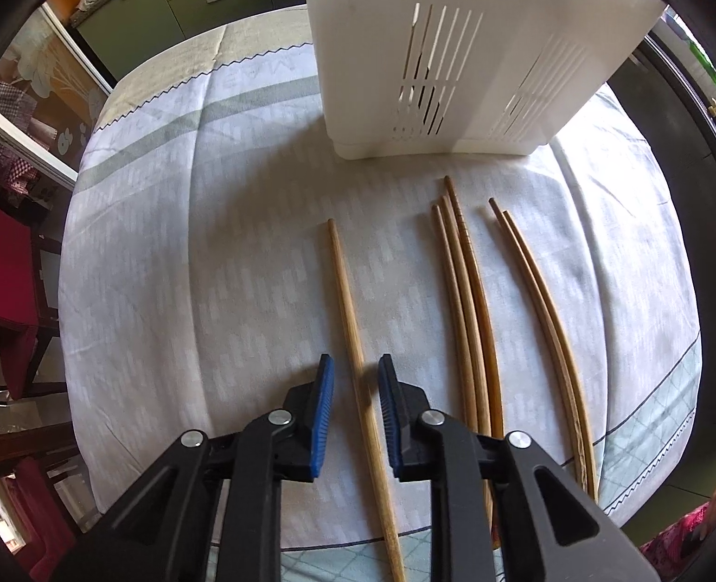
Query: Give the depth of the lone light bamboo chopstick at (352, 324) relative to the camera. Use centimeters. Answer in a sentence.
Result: It's roughly 12.7 centimetres from the lens.
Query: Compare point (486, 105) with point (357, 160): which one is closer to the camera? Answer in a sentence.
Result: Point (486, 105) is closer to the camera.
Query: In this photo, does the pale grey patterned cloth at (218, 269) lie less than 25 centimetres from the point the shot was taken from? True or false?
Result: true
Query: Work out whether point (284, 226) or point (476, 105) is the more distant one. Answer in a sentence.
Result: My answer is point (284, 226).
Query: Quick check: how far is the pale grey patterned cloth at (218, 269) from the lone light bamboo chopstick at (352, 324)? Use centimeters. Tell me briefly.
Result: approx 7.4 centimetres
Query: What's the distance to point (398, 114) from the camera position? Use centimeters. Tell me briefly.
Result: Estimated at 10.8 centimetres.
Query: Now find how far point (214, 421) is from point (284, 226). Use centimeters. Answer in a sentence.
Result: It comes to 10.6 centimetres.
